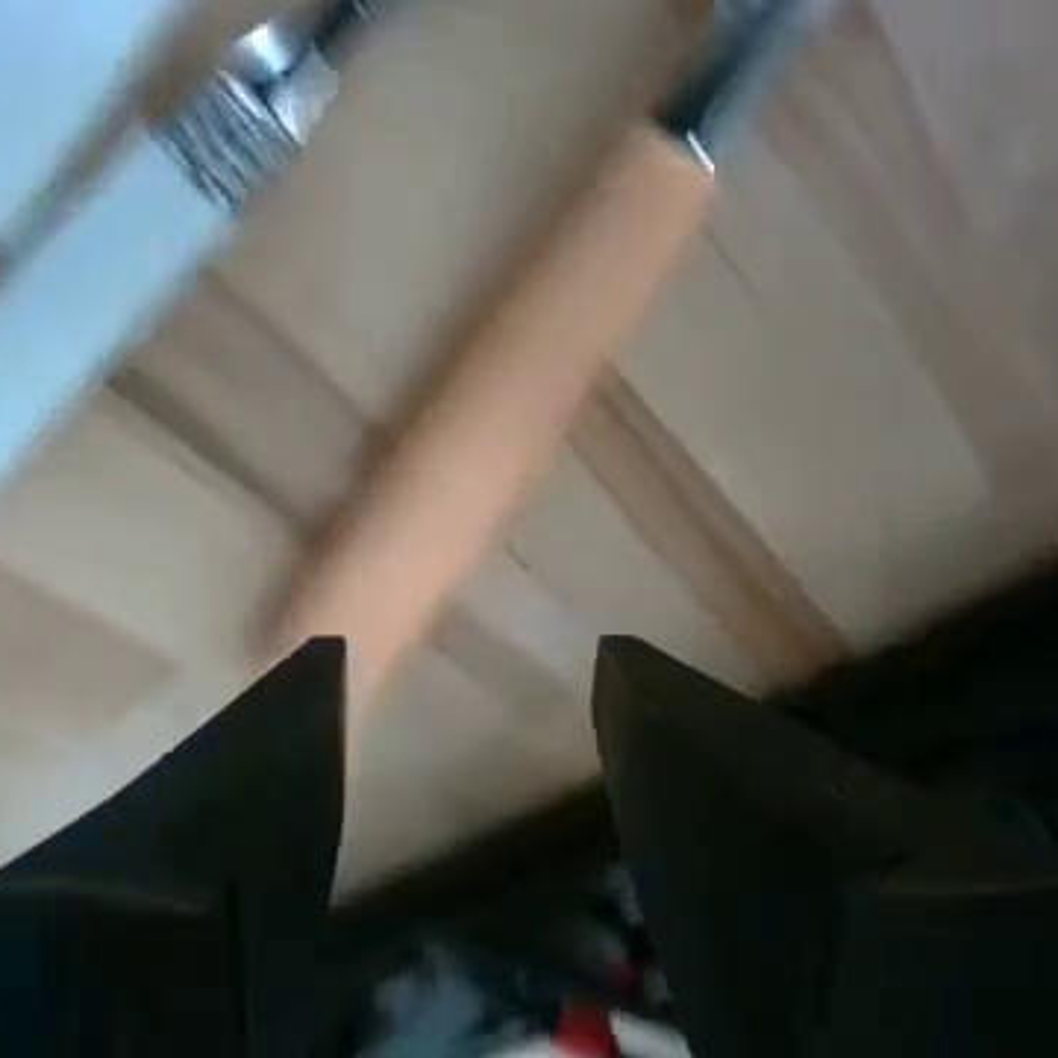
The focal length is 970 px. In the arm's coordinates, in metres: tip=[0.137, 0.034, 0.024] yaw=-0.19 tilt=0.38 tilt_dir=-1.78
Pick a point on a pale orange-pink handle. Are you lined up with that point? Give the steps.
Pale orange-pink handle: pixel (439, 501)
Spot straight below the gripper: (482, 476)
Offset right in the image ≈ -0.006 m
Offset up in the image ≈ -0.004 m
Image right, in the arm's axes = (cos(yaw), sin(yaw)) = (cos(-0.19), sin(-0.19)) = (0.982, -0.189)
Image up, in the arm's axes = (-sin(yaw), cos(yaw)) = (0.189, 0.982)
Move = offset right · image right + offset up · image up = -0.006 · (0.982, -0.189) + (-0.004) · (0.189, 0.982) = (-0.007, -0.003) m
Target = tip + move = (0.137, 0.034) + (-0.007, -0.003) = (0.130, 0.031) m
Length of the move = √((-0.007)² + (-0.003)²) = 0.008 m
Lined up (within 0.02 m)? 0.008 < 0.02, so yes
